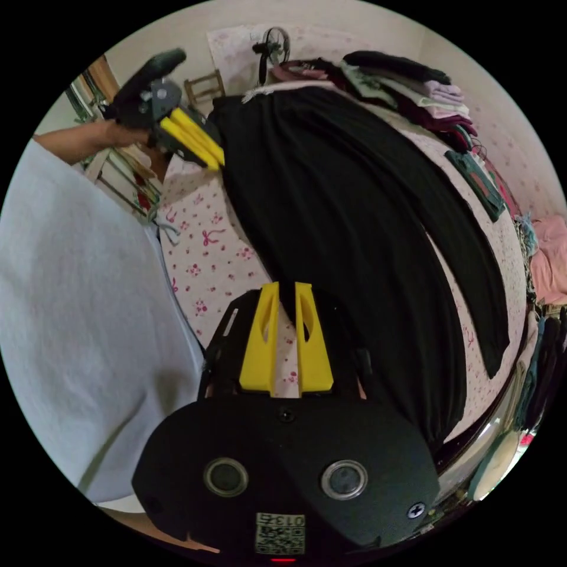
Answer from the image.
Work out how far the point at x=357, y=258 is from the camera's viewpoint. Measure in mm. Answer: 177 millimeters
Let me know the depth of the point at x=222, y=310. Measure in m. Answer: 0.175 meters
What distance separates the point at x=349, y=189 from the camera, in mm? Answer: 196 millimeters
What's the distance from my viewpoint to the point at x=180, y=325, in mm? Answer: 170 millimeters
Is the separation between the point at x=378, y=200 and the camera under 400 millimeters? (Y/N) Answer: Y
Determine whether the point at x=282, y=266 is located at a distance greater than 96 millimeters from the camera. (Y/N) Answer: Y
